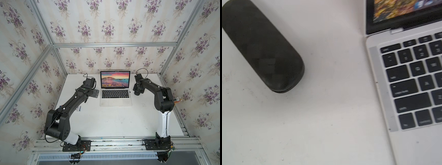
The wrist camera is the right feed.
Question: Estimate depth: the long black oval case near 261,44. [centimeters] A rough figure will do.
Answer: The camera is 23 cm from the long black oval case near 261,44.

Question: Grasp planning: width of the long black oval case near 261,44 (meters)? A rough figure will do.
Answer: Looks like 0.06 m.

